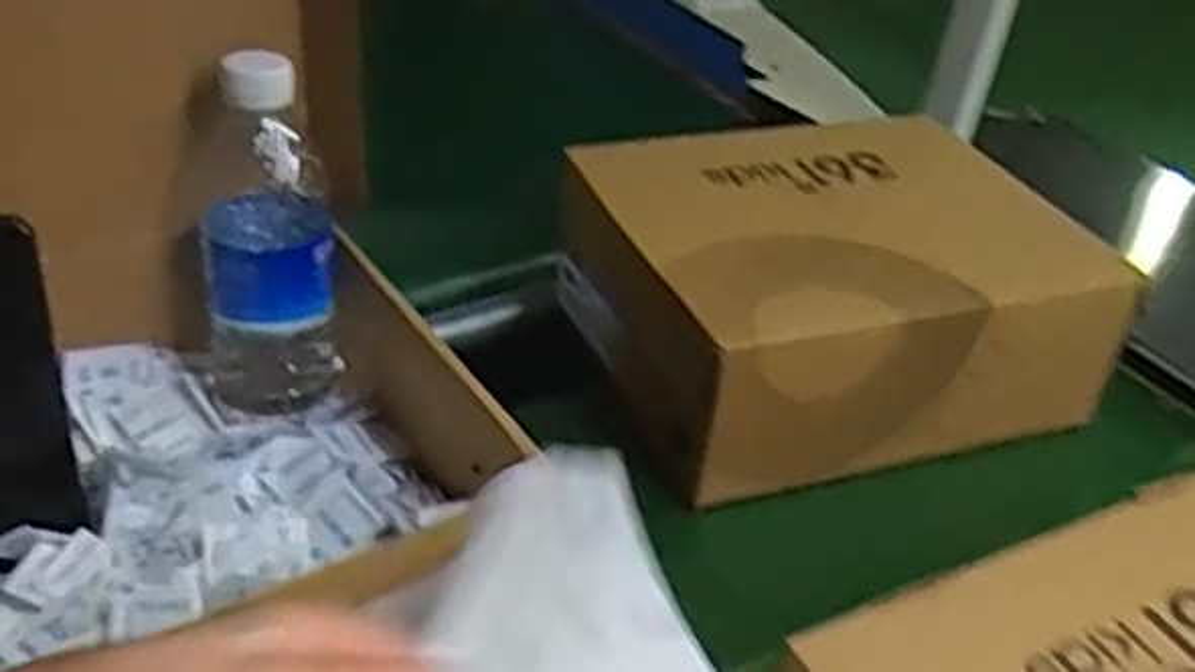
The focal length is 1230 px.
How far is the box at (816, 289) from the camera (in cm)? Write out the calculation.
Opposite edges: (583, 331), (1142, 278)
Actual span ≈ 35.4 cm
Apparent span = √((1142 − 583)² + (331 − 278)²) = 562 px
Distance = focal length × actual span / apparent span = 1230 × 35.4 / 562 = 77.5 cm
